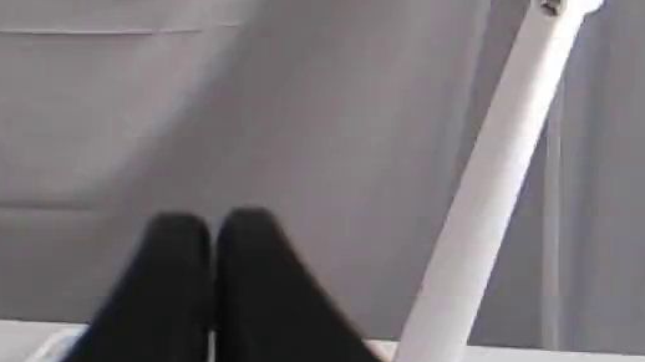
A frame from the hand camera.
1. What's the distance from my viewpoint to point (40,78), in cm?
around 151.7 centimetres
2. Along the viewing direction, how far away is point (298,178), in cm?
around 155.9 centimetres
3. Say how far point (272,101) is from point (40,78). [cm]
around 32.2 centimetres
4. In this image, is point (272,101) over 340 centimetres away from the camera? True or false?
false
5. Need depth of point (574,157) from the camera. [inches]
around 64.7 inches
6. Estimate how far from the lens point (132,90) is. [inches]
around 59.9 inches
